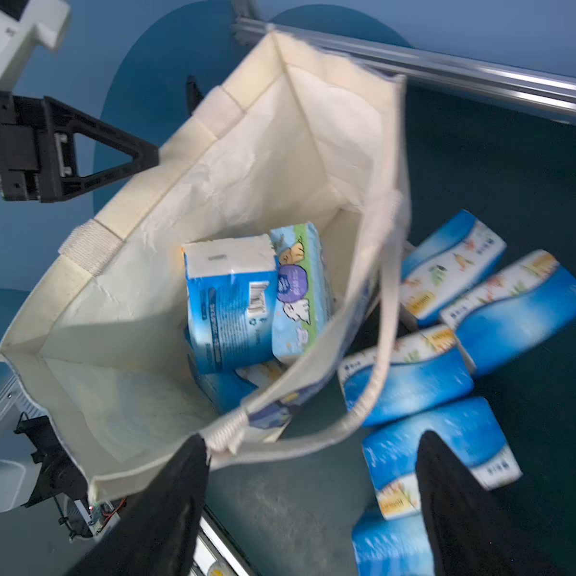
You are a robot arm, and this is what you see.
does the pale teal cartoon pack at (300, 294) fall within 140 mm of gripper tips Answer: No.
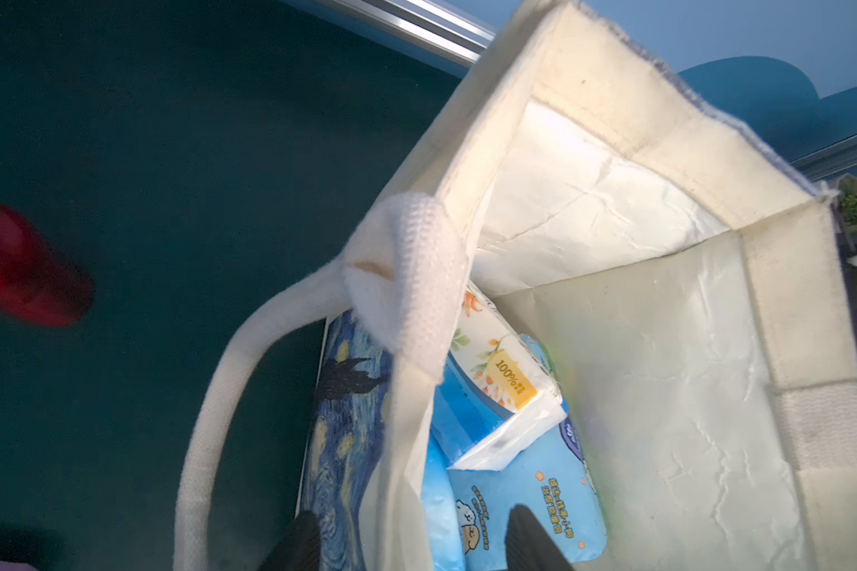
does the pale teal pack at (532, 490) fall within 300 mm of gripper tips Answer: Yes.
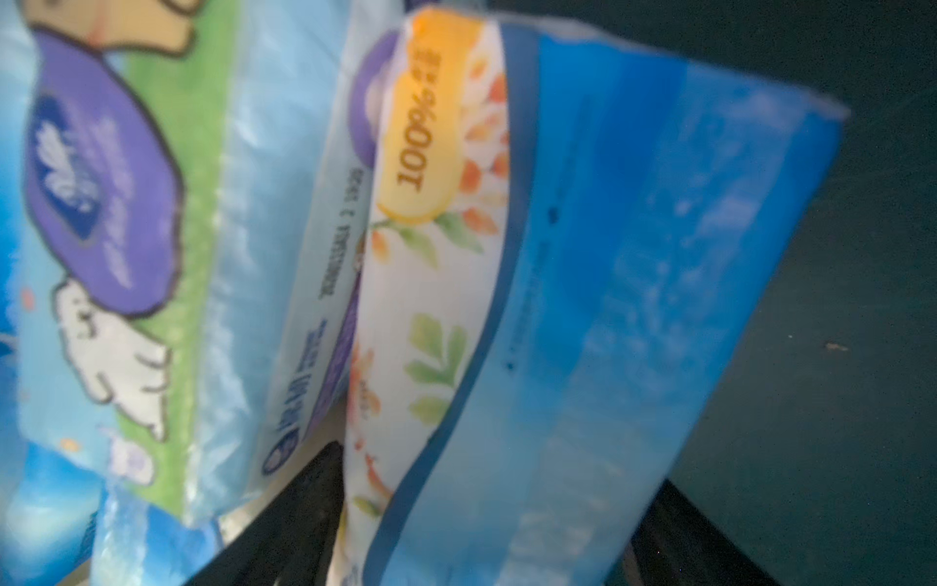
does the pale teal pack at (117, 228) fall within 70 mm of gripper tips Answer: No.
